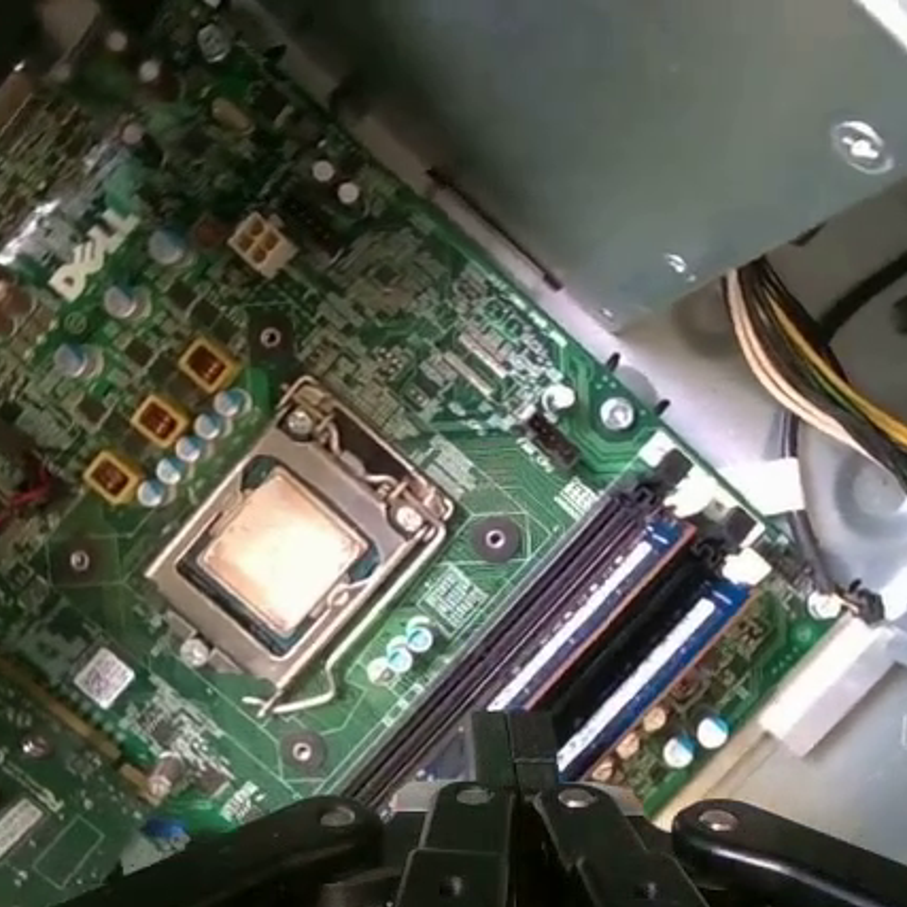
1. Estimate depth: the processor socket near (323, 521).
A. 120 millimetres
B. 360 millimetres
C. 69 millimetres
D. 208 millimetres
D
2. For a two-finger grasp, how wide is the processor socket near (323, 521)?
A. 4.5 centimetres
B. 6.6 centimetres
B
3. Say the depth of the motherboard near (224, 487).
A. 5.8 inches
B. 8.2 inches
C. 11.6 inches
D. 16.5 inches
B
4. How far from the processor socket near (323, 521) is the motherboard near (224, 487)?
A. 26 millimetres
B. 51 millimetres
A
